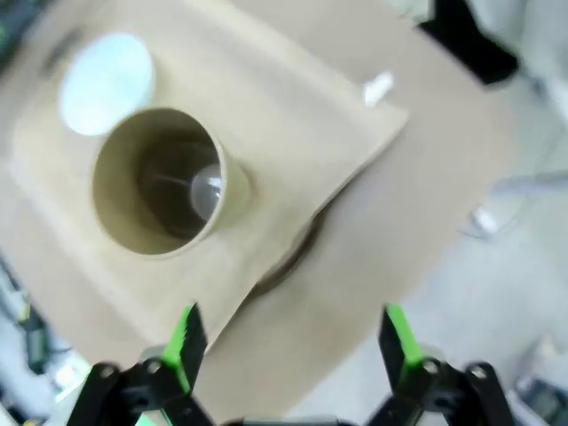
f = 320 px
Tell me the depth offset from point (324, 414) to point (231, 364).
-0.905 metres.

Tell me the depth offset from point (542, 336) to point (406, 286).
-0.859 metres.

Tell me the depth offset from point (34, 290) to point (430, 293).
0.855 metres.

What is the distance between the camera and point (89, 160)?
0.326 metres, roughly.

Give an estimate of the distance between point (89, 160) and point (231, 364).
0.289 metres or so.

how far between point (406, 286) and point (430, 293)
About 1.024 metres, straight-line.

